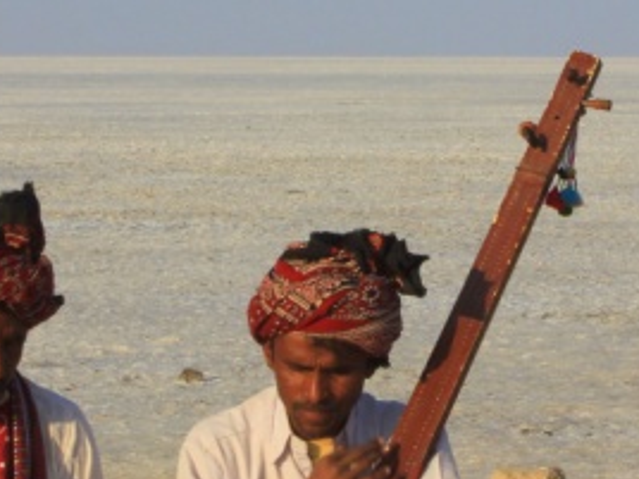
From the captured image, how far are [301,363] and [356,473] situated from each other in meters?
0.32

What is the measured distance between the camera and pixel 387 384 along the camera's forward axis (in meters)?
26.6

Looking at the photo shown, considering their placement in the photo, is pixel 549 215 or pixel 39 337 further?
pixel 549 215

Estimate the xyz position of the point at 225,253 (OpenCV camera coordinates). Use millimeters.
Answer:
(-711, 108, 40567)

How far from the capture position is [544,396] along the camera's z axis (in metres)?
26.1

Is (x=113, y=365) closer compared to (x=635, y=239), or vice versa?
(x=113, y=365)

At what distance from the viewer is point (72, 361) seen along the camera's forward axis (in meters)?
28.5

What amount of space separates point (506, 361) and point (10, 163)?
38138 millimetres

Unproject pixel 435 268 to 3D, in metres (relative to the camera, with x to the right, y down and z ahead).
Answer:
(0.83, 0.20, 38.50)

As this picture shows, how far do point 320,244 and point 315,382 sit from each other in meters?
0.33

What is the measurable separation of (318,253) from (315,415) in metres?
0.37

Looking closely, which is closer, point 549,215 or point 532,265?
point 532,265

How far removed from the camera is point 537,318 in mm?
32710

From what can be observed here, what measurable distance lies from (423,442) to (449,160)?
55.9 m

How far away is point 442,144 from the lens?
77.9 meters

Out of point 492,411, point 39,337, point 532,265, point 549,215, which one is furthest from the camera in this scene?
point 549,215

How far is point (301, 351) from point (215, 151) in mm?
61344

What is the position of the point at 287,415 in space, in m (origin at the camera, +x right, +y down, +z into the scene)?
(-0.07, 0.40, 12.26)

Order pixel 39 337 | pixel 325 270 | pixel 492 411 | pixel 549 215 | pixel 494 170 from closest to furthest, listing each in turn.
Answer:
pixel 325 270 < pixel 492 411 < pixel 39 337 < pixel 549 215 < pixel 494 170

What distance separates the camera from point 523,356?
29.1 m

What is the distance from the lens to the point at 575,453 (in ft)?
74.7

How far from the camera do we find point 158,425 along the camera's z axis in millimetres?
24095

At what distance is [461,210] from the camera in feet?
162
